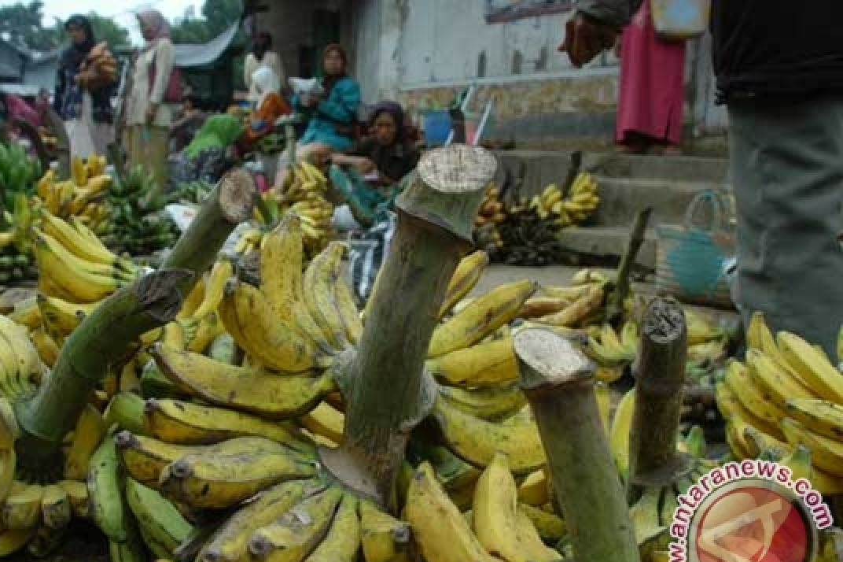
Estimate the actual length of the plastic basket at pixel (697, 252).
1: 0.40 m
2: 0.92 m
3: 0.61 m
=> 1
Before the grasp: does the cut banana stem at pixel (658, 393) fit within a 0.033 m grip aperture?
1: No
2: Yes
=> 1
How wide must the gripper open to fit around the plastic basket at pixel (697, 252)?
1: 0.25 m
2: 0.15 m
=> 1
